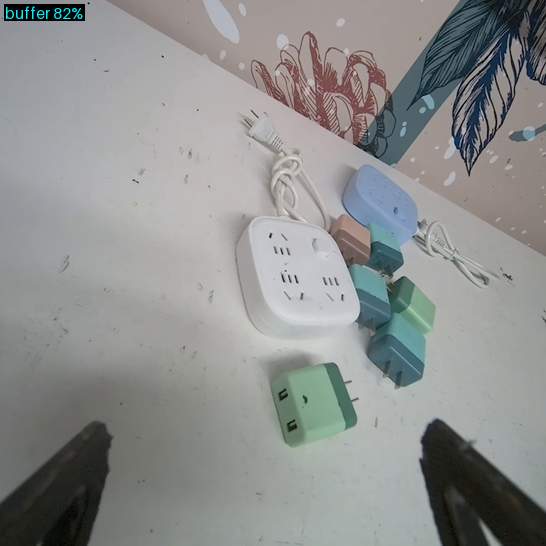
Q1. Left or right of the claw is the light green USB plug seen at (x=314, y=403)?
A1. right

